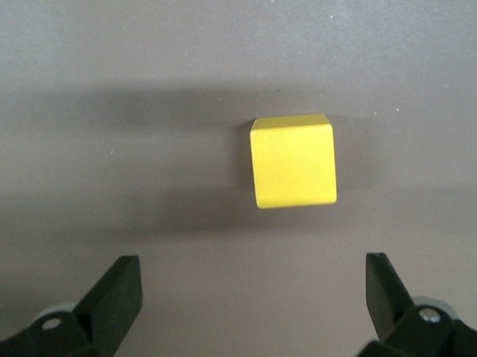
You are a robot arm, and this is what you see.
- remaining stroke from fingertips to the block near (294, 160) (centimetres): 7
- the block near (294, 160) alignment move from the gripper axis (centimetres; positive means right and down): +2, -3
